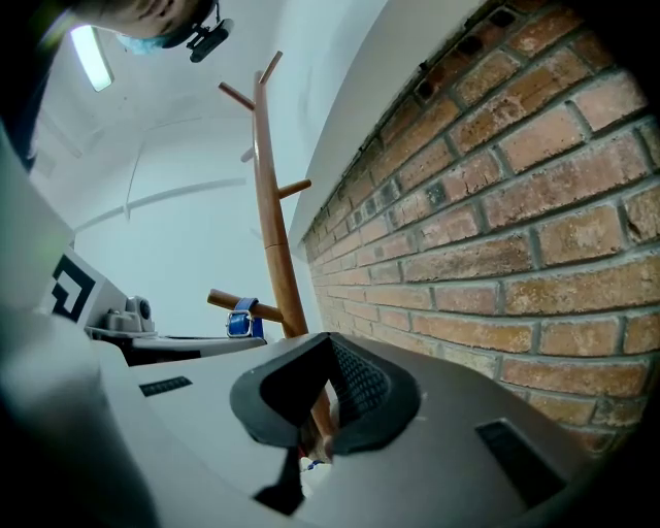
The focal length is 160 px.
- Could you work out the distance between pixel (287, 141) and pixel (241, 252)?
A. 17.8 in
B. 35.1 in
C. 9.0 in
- B. 35.1 in
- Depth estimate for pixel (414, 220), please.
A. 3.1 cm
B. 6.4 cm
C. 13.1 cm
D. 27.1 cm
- D. 27.1 cm
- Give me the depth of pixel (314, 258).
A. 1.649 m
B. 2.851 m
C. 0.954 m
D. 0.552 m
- C. 0.954 m
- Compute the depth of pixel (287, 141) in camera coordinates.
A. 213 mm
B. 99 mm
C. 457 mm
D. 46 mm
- C. 457 mm
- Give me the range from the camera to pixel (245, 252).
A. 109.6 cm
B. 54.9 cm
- A. 109.6 cm
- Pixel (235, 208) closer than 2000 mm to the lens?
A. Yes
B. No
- A. Yes
